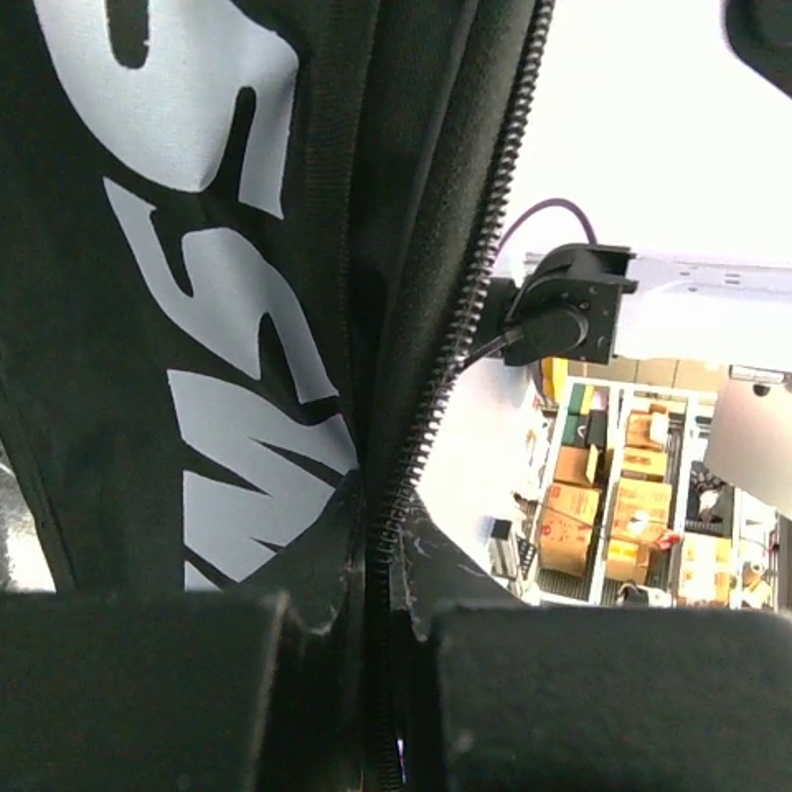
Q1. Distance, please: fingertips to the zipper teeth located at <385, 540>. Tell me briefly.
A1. My estimate: 5.1 cm.

